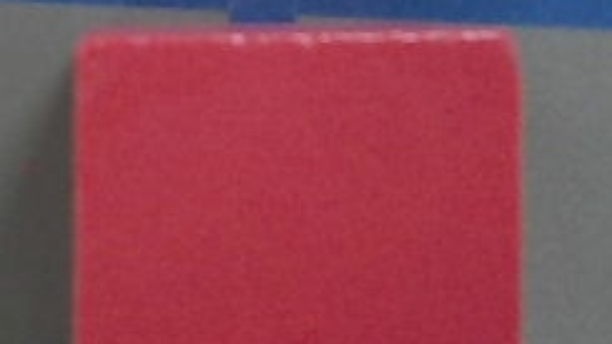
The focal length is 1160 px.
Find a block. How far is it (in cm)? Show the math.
Position in the image: (299, 194)
Opposite edges: (76, 263), (517, 263)
Span in the image = 517 - 76 = 441 px
Actual span: about 5.1 cm
Depth = focal length * actual span / span in the image = 1160 * 5.1 / 441 = 13.4 cm
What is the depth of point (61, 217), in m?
0.18
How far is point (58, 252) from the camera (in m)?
0.18
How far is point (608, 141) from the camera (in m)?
0.18
